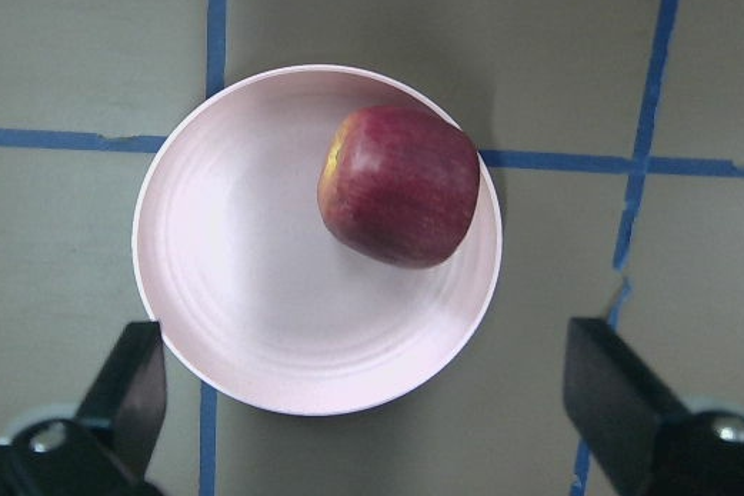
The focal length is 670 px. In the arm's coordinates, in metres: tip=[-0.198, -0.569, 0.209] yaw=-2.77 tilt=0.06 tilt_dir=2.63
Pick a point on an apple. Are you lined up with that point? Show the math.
Apple: pixel (399, 182)
Where the gripper would land: (333, 171)
Error right in the picture ≈ 0.028 m
Error up in the picture ≈ -0.001 m
Picture right, in the arm's axes = (cos(yaw), sin(yaw)) = (cos(-2.77), sin(-2.77)) = (-0.932, -0.363)
Picture up, in the arm's axes = (-sin(yaw), cos(yaw)) = (0.363, -0.932)
Move = error right * picture right + error up * picture up = 0.028 * (-0.932, -0.363) + (-0.001) * (0.363, -0.932) = (-0.026, -0.009) m
Goal = tip + move = (-0.198, -0.569) + (-0.026, -0.009) = (-0.224, -0.578) m
Length of the move = sqrt((-0.026)^2 + (-0.009)^2) = 0.028 m
Lined up (within 0.02 m)? 0.028 >= 0.02, so no
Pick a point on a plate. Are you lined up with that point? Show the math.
Plate: pixel (297, 325)
Where the gripper would land: (333, 171)
Error right in the picture ≈ -0.020 m
Error up in the picture ≈ -0.107 m
Picture right, in the arm's axes = (cos(yaw), sin(yaw)) = (cos(-2.77), sin(-2.77)) = (-0.932, -0.363)
Picture up, in the arm's axes = (-sin(yaw), cos(yaw)) = (0.363, -0.932)
Move = error right * picture right + error up * picture up = -0.020 * (-0.932, -0.363) + (-0.107) * (0.363, -0.932) = (-0.020, 0.107) m
Goal = tip + move = (-0.198, -0.569) + (-0.020, 0.107) = (-0.218, -0.462) m
Length of the move = sqrt((-0.020)^2 + 0.107^2) = 0.109 m
Lined up (within 0.02 m)? 0.109 >= 0.02, so no
